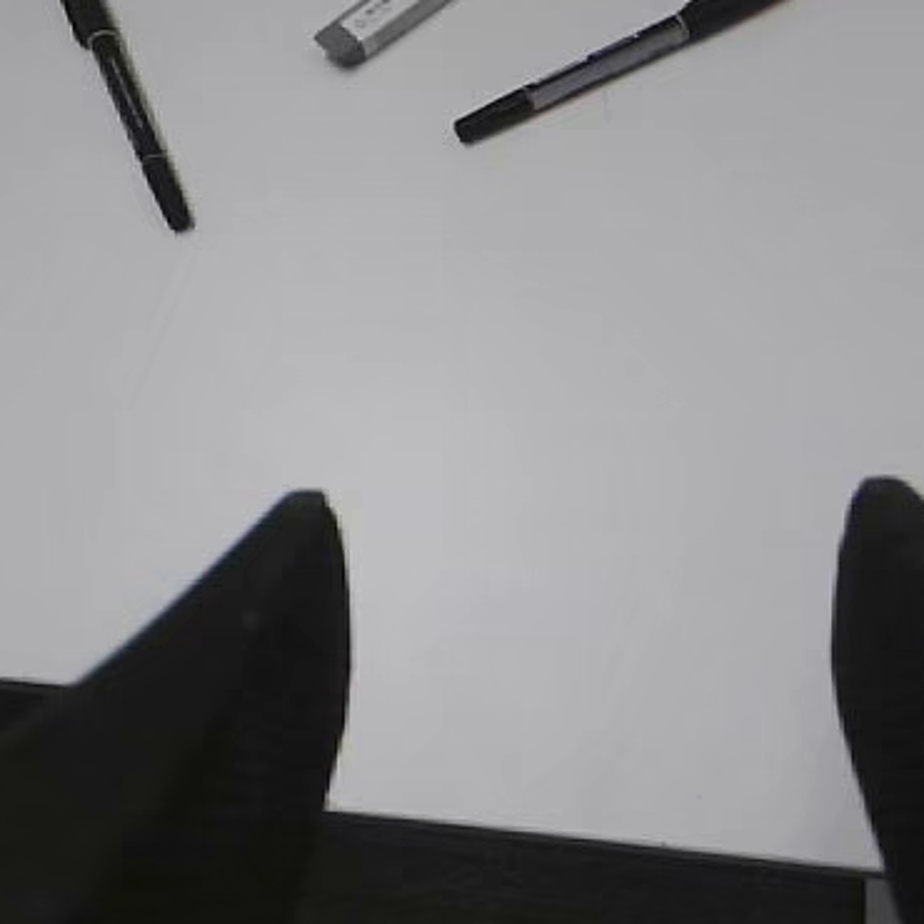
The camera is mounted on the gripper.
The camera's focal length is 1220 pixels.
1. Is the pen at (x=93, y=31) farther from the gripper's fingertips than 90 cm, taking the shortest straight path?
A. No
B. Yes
A
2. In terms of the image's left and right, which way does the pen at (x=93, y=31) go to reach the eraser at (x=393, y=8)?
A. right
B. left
A
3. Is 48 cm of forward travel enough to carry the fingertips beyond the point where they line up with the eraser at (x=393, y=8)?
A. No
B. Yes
B
